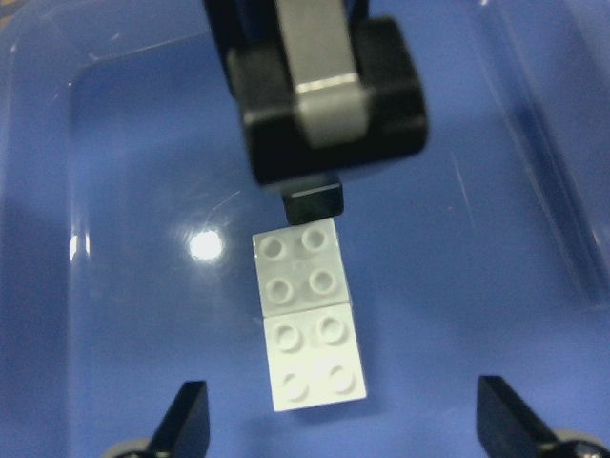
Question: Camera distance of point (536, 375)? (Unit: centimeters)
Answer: 15.8 cm

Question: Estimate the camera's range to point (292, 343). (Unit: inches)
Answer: 6.1 in

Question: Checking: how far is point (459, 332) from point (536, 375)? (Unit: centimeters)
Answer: 2.9 cm

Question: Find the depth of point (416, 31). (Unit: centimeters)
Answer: 20.8 cm

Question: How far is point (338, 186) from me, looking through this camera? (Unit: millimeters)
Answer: 159 mm

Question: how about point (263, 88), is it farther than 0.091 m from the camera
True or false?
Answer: false

